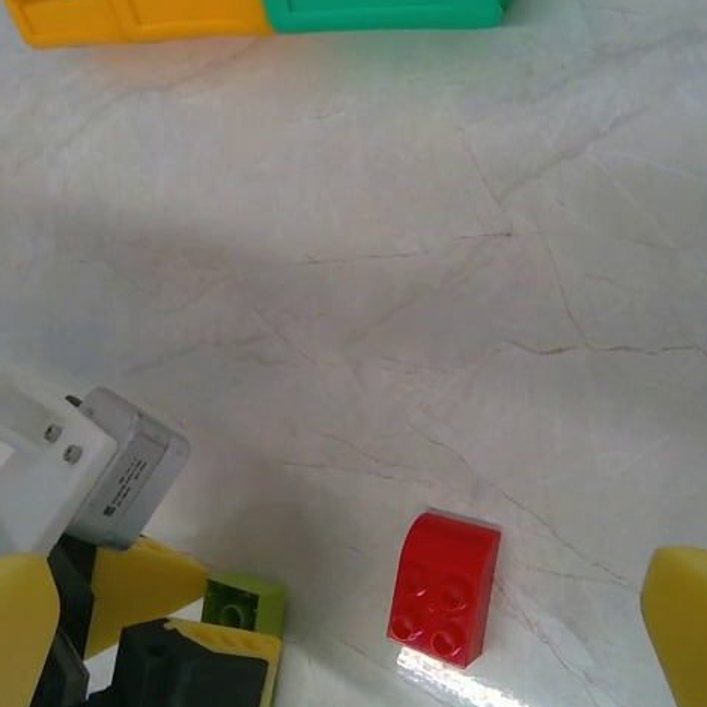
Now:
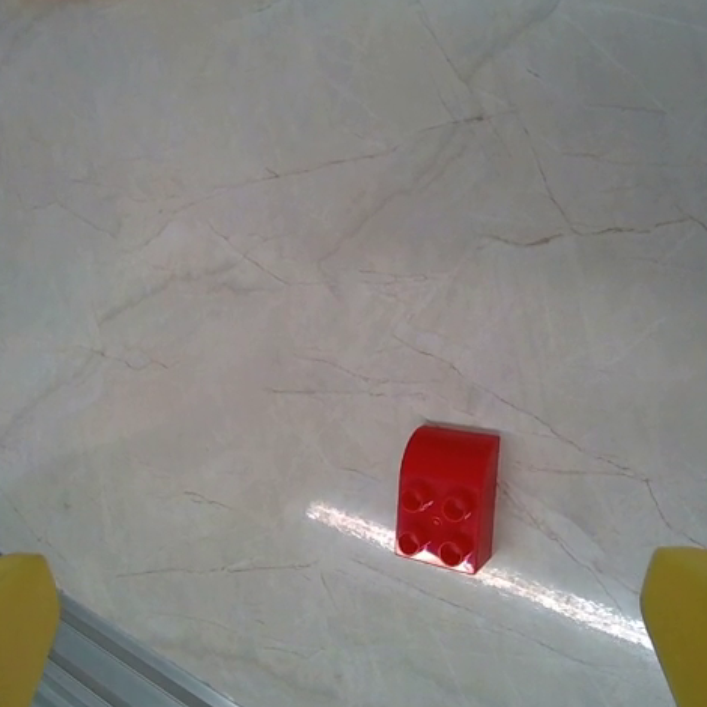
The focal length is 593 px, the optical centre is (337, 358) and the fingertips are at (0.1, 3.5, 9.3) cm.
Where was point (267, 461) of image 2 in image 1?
[268, 530]
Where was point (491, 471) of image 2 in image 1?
[489, 565]
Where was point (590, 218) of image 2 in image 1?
[602, 336]
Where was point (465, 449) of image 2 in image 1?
[466, 539]
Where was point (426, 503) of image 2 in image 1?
[423, 589]
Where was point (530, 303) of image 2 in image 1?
[541, 407]
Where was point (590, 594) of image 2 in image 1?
[579, 706]
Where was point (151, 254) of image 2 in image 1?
[185, 318]
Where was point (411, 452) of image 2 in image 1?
[413, 536]
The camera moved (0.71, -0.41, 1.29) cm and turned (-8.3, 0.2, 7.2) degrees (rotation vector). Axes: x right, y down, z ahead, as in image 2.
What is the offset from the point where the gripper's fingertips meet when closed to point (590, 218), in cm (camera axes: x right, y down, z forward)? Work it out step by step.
Match in image 1: (602, 336)
Lens distortion: small
Corrected for the turn = (602, 336) rotated by (8.3, -0.2, -7.2) degrees = (594, 215)
Shift in x = 594 - 590 = 4 px, too small to triangulate
Depth ≈ 20.4 cm
Right of the camera = (x - centre x) * depth / focal length = (590 - 337) * 20.4 / 593 = 8.7 cm
Down from the camera = (y - centre y) * depth / focal length = (218 - 358) * 20.4 / 593 = -4.8 cm
Offset = (right, down, depth) - fingertips = (8.7, -4.8, 20.4) - (0.1, 3.5, 9.3) = (8.6, -8.3, 11.1) cm
Would the fingertips close on that exact spot? no
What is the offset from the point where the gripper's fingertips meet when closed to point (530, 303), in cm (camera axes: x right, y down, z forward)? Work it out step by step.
Match in image 1: (541, 407)
Lens distortion: small
Corrected for the turn = (541, 407) rotated by (8.3, -0.2, -7.2) degrees = (538, 295)
Shift in x = 538 - 530 = 8 px, too small to triangulate
Depth ≈ 21.4 cm
Right of the camera = (x - centre x) * depth / focal length = (530 - 337) * 21.4 / 593 = 7.0 cm
Down from the camera = (y - centre y) * depth / focal length = (303 - 358) * 21.4 / 593 = -2.0 cm
Offset = (right, down, depth) - fingertips = (7.0, -2.0, 21.4) - (0.1, 3.5, 9.3) = (6.9, -5.5, 12.1) cm
Would the fingertips close on that exact spot? no
